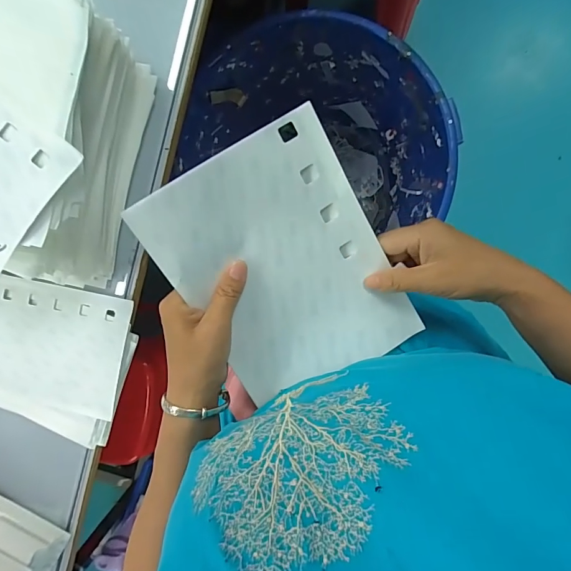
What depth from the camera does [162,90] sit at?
50.8 centimetres

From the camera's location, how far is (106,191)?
47.0cm

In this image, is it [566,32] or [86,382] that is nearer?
[86,382]

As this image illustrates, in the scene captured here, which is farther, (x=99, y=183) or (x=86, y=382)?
(x=86, y=382)

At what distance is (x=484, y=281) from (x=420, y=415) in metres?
0.138

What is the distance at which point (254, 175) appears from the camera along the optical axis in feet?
1.005

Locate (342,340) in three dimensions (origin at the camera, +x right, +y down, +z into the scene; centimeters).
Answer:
(5.3, 5.1, 35.3)

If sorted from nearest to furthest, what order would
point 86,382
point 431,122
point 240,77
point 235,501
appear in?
point 235,501, point 86,382, point 431,122, point 240,77

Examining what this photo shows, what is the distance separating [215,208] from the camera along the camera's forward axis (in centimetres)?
30.3

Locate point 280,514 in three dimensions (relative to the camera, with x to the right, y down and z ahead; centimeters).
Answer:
(-0.3, 12.6, 20.9)

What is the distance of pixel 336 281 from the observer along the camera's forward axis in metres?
0.345

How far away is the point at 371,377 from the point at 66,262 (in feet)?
1.161

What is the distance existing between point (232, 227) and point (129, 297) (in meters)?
0.284

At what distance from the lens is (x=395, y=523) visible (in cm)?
18.7

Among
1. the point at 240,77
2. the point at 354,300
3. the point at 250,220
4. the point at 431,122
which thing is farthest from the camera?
the point at 240,77

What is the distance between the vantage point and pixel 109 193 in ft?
1.565

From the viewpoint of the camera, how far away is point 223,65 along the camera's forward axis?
0.696m

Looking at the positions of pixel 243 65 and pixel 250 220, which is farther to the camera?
pixel 243 65

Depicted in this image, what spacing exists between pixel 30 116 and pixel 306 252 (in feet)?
0.909

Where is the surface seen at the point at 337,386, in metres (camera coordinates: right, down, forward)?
(0.040, 0.077, 0.290)

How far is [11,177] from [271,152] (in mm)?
236

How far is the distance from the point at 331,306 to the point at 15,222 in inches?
11.61

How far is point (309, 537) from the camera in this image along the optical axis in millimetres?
197
